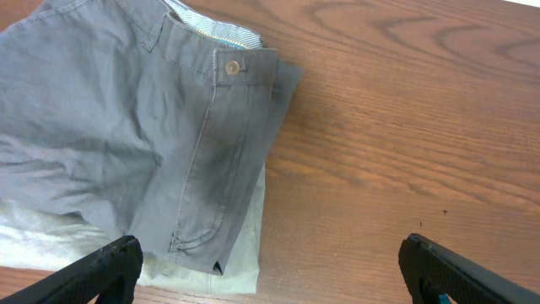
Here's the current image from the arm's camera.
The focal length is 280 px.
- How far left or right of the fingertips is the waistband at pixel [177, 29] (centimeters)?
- It's 9.1 cm left.
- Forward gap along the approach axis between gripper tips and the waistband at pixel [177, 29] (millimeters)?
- That'd be 217 mm.
